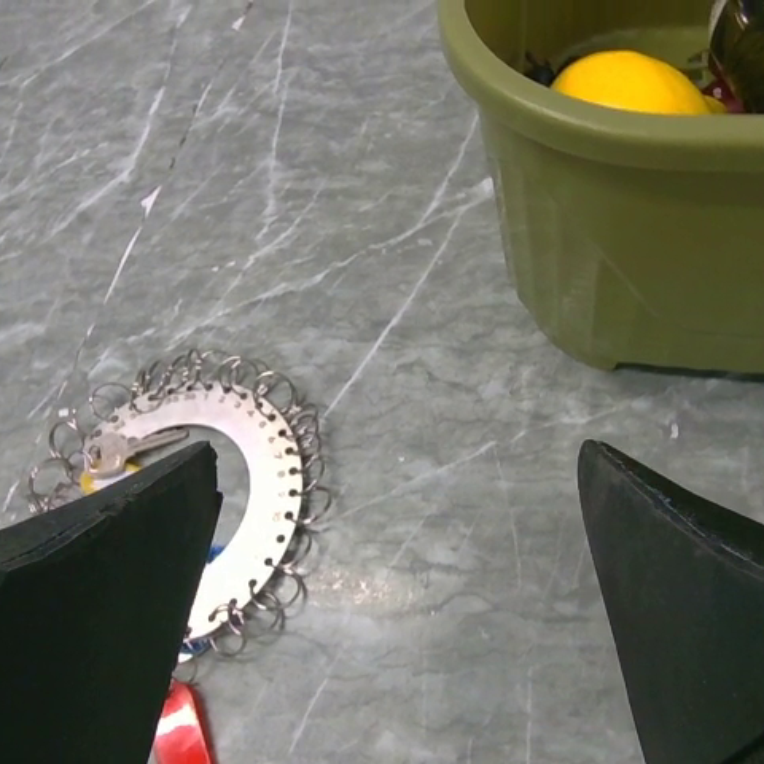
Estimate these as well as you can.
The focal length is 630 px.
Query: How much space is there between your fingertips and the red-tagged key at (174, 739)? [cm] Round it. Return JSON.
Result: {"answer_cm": 20}
